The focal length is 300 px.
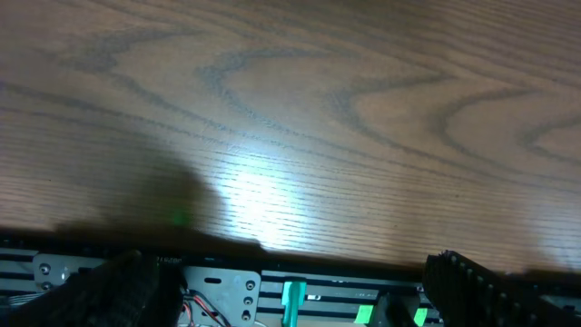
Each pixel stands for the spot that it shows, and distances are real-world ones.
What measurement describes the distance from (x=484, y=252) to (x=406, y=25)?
25.7 centimetres

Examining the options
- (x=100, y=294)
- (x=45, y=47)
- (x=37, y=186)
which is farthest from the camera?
(x=37, y=186)

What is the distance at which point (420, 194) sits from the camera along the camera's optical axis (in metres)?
0.296

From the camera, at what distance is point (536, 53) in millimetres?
259

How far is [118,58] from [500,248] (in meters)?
0.422

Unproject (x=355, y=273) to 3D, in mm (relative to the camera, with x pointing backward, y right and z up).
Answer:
(-305, 65, -114)

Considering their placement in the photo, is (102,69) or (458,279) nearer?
(458,279)

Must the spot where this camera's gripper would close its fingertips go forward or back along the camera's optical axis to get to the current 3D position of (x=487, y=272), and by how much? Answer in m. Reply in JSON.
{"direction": "back", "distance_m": 0.018}

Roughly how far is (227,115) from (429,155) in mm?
193

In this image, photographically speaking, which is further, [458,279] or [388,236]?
[388,236]

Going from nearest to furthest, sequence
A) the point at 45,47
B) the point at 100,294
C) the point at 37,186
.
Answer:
the point at 100,294, the point at 45,47, the point at 37,186

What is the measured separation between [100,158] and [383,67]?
259 mm

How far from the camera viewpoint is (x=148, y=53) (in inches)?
9.20

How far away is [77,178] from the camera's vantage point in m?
0.262

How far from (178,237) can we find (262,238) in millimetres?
83

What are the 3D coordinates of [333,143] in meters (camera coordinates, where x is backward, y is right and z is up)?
(-0.271, 0.037, 0.018)

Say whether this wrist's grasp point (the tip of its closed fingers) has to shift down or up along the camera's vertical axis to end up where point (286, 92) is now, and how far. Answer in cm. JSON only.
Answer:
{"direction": "up", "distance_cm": 9.5}

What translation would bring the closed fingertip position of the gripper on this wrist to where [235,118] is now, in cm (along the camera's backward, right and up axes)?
(-16.1, -4.9, 7.3)

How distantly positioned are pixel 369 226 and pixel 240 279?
13.8 centimetres

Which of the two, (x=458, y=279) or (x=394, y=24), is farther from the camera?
(x=394, y=24)

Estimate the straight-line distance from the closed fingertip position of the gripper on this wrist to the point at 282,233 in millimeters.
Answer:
205

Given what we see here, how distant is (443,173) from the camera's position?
0.952 ft

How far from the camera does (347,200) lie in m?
0.291

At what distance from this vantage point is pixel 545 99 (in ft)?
0.897

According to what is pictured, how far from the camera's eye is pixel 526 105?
0.274m

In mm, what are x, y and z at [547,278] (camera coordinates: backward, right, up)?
(-345, 302, -135)

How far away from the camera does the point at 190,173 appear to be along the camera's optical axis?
0.883 feet
